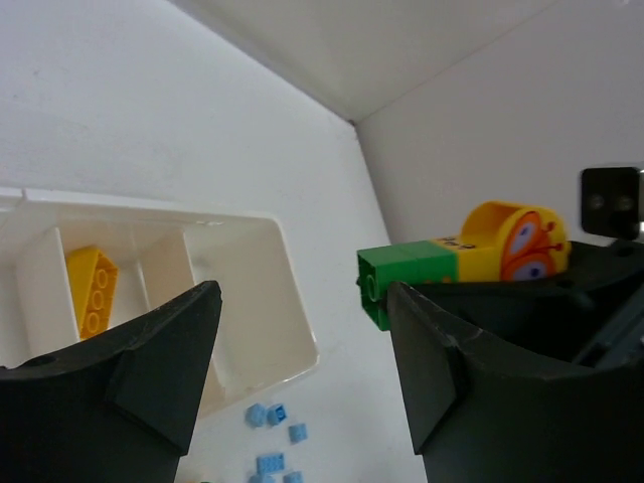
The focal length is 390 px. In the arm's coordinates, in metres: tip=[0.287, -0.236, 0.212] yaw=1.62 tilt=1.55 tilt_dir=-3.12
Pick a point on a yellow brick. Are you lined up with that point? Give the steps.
Yellow brick: at (91, 292)
Where the gripper would land if lowered vertically: (63, 395)
Error right in the picture ≈ -0.017 m (measured parallel to the ground, though from here the point appears right of the landing spot)
Error up in the picture ≈ 0.058 m
Picture right, in the arm's axes = (cos(yaw), sin(yaw)) = (cos(1.62), sin(1.62)) = (-0.049, 0.999)
Picture up, in the arm's axes = (-sin(yaw), cos(yaw)) = (-0.999, -0.049)
Move = error right · picture right + error up · picture up = -0.017 · (-0.049, 0.999) + 0.058 · (-0.999, -0.049) = (-0.057, -0.020) m
New position = tip + move = (0.287, -0.236) + (-0.057, -0.020) = (0.230, -0.256) m
Length of the move = √((-0.057)² + (-0.020)²) = 0.060 m
Lined up (within 0.02 m)? 0.060 ≥ 0.02, so no
